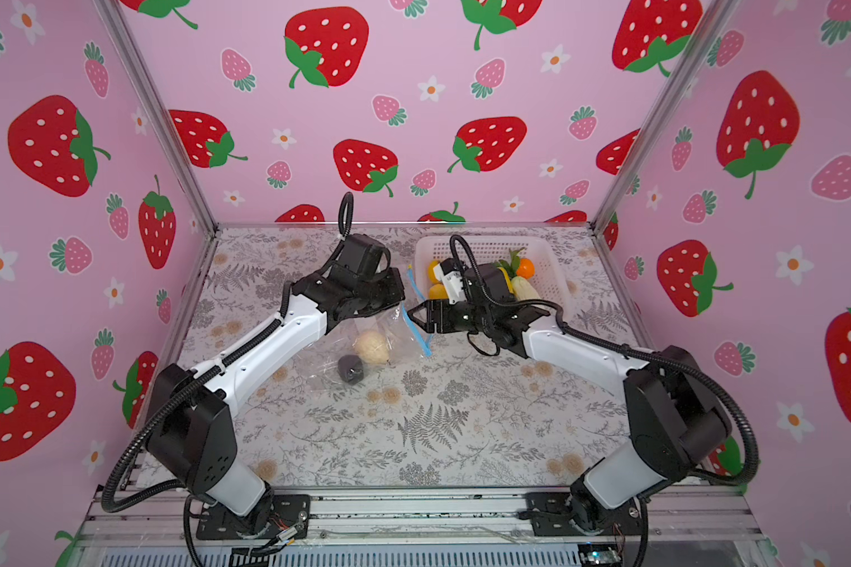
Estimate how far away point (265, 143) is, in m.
1.068
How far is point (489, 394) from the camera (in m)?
0.906
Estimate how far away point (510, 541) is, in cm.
73.3
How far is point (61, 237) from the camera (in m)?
0.701
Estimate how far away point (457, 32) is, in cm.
86.0
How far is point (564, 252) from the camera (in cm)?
118.2
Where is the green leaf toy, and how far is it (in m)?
(516, 261), 1.067 m
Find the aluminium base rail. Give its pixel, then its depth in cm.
(690, 529), 74.4 cm
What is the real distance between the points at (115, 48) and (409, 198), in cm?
76.7
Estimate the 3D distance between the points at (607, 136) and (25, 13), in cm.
121.0
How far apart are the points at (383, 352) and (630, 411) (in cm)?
52.0
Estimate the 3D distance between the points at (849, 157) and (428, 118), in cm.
73.9
